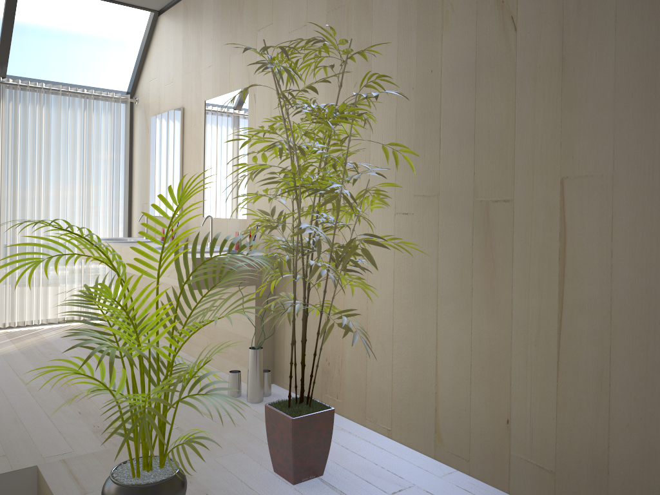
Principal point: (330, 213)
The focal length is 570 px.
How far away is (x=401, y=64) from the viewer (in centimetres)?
260

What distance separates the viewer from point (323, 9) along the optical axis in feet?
10.1

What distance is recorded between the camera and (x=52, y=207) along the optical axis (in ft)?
16.3

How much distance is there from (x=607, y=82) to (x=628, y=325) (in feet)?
2.55

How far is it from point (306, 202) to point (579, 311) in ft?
5.37

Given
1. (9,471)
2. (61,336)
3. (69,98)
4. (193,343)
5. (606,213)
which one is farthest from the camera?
(69,98)

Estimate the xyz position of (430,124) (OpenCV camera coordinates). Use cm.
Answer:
(43, -38, 245)

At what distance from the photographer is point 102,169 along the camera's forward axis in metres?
5.23

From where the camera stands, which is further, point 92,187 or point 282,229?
point 92,187

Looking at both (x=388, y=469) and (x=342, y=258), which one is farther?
(x=388, y=469)

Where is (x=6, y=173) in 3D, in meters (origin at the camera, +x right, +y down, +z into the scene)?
(-2.68, -0.33, 4.72)

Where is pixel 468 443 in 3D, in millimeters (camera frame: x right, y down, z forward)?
(550, 915, 2272)

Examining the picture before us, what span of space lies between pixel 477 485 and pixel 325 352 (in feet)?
3.51

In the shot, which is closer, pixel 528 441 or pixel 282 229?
pixel 528 441

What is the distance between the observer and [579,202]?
6.29ft

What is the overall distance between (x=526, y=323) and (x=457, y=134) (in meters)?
0.80

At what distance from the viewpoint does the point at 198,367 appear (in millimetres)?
1831

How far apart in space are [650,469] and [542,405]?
38 centimetres

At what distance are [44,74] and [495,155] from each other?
14452 mm

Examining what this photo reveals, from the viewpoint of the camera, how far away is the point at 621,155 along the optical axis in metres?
1.81

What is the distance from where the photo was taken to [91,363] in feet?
12.5

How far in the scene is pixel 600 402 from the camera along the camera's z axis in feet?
6.07

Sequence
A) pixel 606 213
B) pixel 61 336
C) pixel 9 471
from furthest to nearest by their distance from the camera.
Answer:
pixel 61 336 > pixel 9 471 > pixel 606 213
